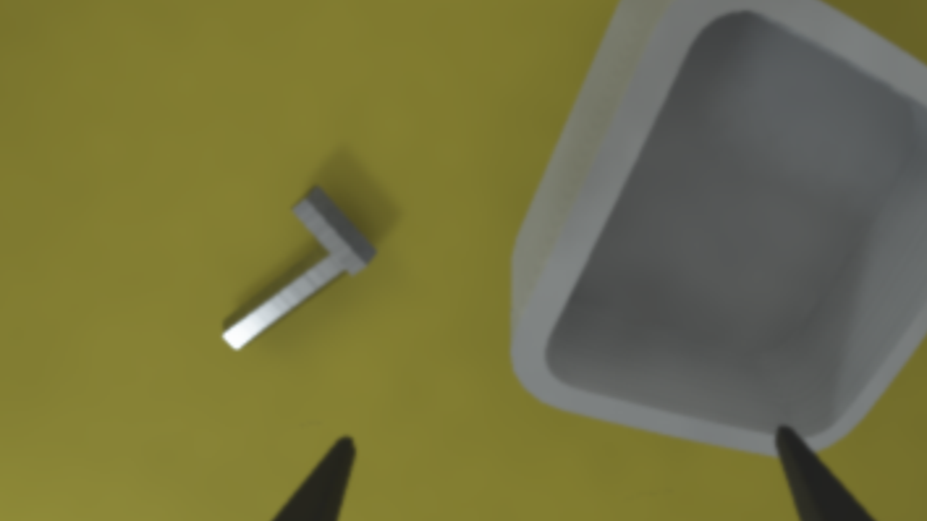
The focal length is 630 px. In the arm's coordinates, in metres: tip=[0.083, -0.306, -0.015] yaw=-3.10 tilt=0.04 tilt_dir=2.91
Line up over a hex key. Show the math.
Hex key: pixel (305, 270)
Going straight down, the gripper lands at: (561, 398)
Gap right in the image: about -0.061 m
Gap up in the image: about 0.016 m
Image right, in the arm's axes = (cos(yaw), sin(yaw)) = (cos(-3.10), sin(-3.10)) = (-0.999, -0.042)
Image up, in the arm's axes = (-sin(yaw), cos(yaw)) = (0.042, -0.999)
Move = gap right * image right + gap up * image up = -0.061 * (-0.999, -0.042) + 0.016 * (0.042, -0.999) = (0.062, -0.013) m
New position = tip + move = (0.083, -0.306) + (0.062, -0.013) = (0.145, -0.319) m
Length of the move = sqrt(0.062^2 + (-0.013)^2) = 0.063 m
Lined up before moving (within 0.02 m)? 0.063 >= 0.02, so no
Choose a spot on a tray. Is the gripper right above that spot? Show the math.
Tray: pixel (747, 215)
Going straight down, the gripper lands at: (561, 398)
Gap right in the image: about 0.048 m
Gap up in the image: about 0.023 m
Image right, in the arm's axes = (cos(yaw), sin(yaw)) = (cos(-3.10), sin(-3.10)) = (-0.999, -0.042)
Image up, in the arm's axes = (-sin(yaw), cos(yaw)) = (0.042, -0.999)
Move = gap right * image right + gap up * image up = 0.048 * (-0.999, -0.042) + 0.023 * (0.042, -0.999) = (-0.047, -0.025) m
New position = tip + move = (0.083, -0.306) + (-0.047, -0.025) = (0.036, -0.331) m
Length of the move = sqrt((-0.047)^2 + (-0.025)^2) = 0.053 m
Lined up (within 0.02 m)? 0.053 >= 0.02, so no
